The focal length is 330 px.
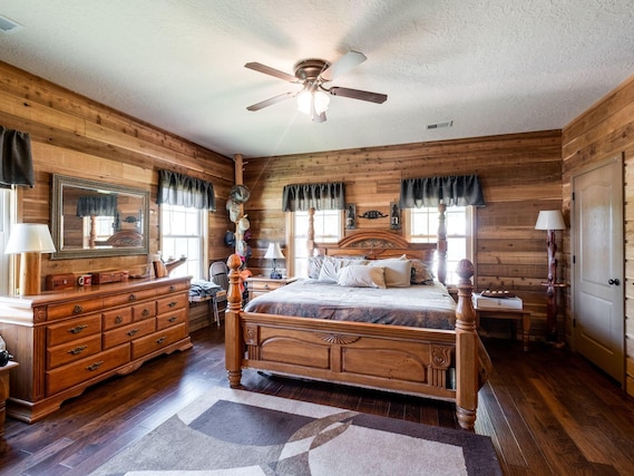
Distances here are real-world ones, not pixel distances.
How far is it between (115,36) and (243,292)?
150 inches

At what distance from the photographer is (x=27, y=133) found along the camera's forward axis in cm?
269

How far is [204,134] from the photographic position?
4.36 metres

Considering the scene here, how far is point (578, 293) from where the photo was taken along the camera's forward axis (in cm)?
379

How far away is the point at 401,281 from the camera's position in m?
3.82

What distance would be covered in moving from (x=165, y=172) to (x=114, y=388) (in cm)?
250

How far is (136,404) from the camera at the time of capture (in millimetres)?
2629

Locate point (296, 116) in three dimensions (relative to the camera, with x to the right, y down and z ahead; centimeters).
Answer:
(-24, -141, 380)

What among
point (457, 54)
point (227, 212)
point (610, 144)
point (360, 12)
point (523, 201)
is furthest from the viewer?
point (227, 212)

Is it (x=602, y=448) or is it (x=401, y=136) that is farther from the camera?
(x=401, y=136)

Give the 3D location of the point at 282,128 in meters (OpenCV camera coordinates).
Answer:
(-0.45, -1.41, 4.20)

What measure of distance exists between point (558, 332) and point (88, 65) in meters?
5.75

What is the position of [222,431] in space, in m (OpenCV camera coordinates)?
(-0.66, 1.35, 2.26)

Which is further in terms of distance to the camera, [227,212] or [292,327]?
[227,212]

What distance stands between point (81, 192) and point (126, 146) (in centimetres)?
77

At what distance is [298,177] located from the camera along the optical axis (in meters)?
5.44

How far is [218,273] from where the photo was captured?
16.8 feet

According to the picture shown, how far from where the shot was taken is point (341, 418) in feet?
7.99

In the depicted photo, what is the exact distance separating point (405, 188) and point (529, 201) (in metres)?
1.61

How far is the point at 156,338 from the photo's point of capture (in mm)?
3472

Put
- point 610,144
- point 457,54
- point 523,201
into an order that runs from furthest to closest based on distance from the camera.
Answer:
1. point 523,201
2. point 610,144
3. point 457,54

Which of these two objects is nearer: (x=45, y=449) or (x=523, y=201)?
(x=45, y=449)

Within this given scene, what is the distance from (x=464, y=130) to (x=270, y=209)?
124 inches
